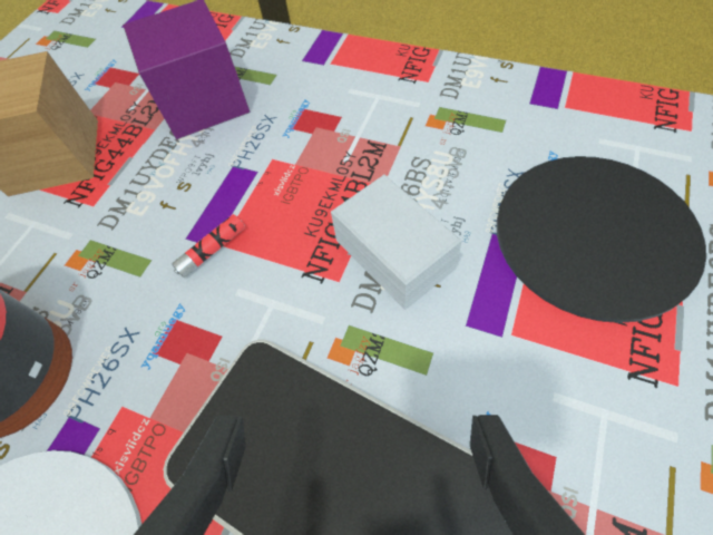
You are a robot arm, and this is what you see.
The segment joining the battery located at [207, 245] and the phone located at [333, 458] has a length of 13.1 cm.
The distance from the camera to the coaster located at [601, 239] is 24.3 cm.
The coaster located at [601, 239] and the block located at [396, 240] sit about 11.2 cm from each other.
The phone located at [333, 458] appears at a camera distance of 19.5 cm.
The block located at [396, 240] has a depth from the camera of 22.2 cm.
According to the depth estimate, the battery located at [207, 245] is 25.3 cm from the camera.
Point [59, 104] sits 27.8 cm from the camera.
